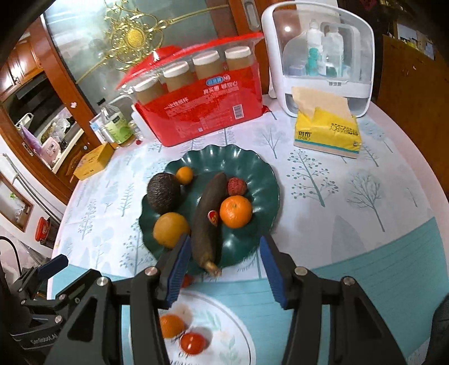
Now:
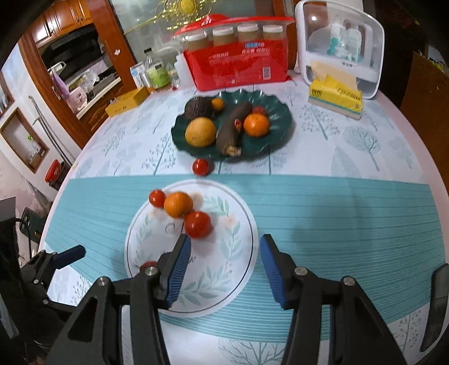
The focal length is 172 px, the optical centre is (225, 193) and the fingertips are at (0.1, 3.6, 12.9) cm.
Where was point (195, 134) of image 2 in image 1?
[164, 239]
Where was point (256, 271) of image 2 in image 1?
out of view
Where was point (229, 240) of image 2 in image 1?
[227, 352]
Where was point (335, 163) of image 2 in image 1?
[335, 243]
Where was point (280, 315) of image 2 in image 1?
out of view
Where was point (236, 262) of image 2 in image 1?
out of view
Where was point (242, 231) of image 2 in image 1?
[238, 344]
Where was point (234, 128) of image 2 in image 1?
[209, 224]
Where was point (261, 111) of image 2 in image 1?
[239, 185]
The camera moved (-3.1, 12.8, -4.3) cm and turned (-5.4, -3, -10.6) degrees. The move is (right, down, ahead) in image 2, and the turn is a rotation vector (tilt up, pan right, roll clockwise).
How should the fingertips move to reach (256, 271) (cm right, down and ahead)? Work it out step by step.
Match in image 1: out of view, so can't triangulate
Depth ≈ 18.5 cm
Right of the camera ≈ 3.7 cm
Down from the camera ≈ 9.1 cm
From the fingertips = (right, down, depth) - fingertips = (3.7, 9.1, 18.5) - (0.1, 3.6, 12.9) = (3.6, 5.5, 5.6) cm
If I closed now, would that point be between the fingertips? no
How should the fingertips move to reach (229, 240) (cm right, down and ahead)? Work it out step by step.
Match in image 1: (227, 352)
Lens distortion: too large to triangulate
Depth ≈ 21.2 cm
Right of the camera ≈ 0.6 cm
Down from the camera ≈ 6.0 cm
From the fingertips = (right, down, depth) - fingertips = (0.6, 6.0, 21.2) - (0.1, 3.6, 12.9) = (0.5, 2.4, 8.3) cm
If I closed now, would that point be between the fingertips? no
